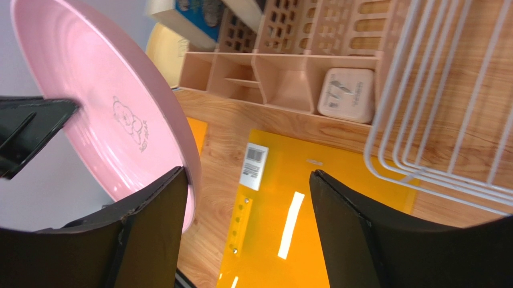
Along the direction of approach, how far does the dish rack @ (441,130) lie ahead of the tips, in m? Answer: 0.109 m
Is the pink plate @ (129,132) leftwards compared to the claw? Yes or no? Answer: yes
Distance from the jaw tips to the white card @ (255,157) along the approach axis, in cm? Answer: 16.6 cm
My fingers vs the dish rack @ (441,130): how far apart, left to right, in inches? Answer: right by 8.2 in
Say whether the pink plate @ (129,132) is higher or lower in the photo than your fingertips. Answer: higher
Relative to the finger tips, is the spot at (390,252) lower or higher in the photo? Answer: lower
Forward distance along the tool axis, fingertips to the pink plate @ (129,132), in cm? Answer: 6.1 cm
